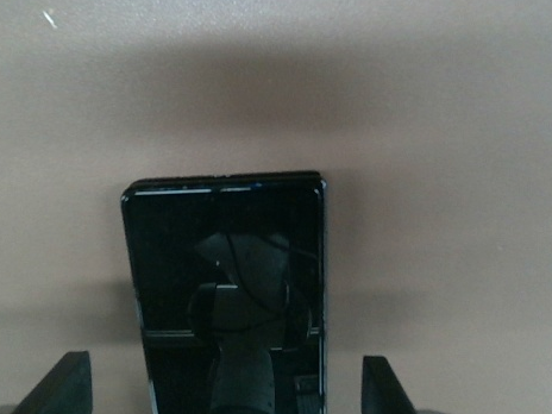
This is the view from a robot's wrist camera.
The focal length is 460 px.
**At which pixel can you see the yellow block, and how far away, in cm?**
Not visible.

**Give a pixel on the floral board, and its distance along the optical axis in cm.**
Floral board not visible.

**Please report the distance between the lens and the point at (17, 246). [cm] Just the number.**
17.1

